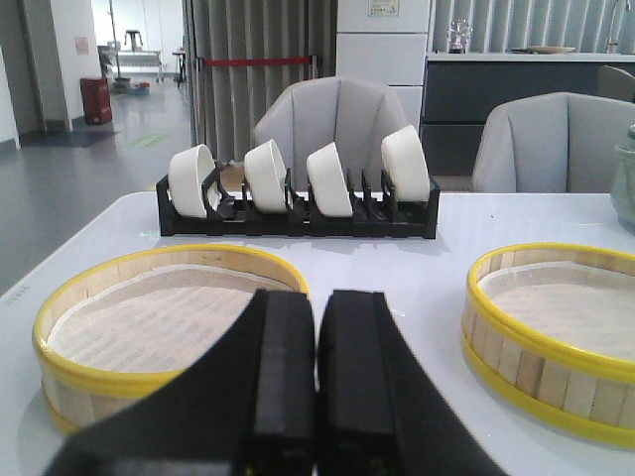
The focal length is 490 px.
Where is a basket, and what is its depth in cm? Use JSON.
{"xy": [91, 381], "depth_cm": 32.0}
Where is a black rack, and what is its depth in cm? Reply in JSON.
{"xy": [387, 217], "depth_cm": 73.3}
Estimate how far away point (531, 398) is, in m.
0.373
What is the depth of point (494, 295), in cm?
49.0
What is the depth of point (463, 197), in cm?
90.3
